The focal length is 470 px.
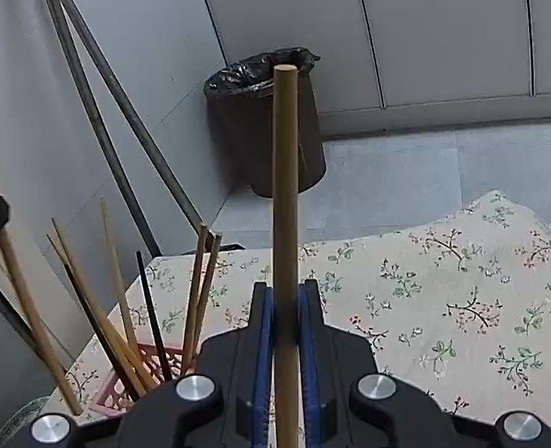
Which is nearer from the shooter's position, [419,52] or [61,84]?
[61,84]

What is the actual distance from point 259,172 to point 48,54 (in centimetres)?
59.7

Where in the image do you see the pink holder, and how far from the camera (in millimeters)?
(114, 389), 348 millimeters

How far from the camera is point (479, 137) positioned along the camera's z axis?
1.102m

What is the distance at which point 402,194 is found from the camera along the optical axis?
3.355 ft

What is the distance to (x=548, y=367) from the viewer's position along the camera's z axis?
0.331 metres

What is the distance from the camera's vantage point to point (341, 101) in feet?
3.947

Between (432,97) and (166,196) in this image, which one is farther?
(432,97)

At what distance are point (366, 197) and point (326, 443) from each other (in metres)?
1.012

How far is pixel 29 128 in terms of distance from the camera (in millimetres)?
621

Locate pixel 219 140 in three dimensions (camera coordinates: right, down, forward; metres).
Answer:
(-0.144, -0.213, 1.180)

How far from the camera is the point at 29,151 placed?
62.1 centimetres

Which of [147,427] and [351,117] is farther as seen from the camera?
[351,117]

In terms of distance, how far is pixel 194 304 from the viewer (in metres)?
0.302

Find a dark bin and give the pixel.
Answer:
(267,122)

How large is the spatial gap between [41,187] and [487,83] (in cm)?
102.6

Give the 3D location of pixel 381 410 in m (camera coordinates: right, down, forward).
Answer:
(0.017, 0.031, 0.071)

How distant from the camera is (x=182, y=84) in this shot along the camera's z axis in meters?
1.021

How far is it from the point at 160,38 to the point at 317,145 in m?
0.453

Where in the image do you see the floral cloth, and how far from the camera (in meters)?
(483, 325), 0.392 meters
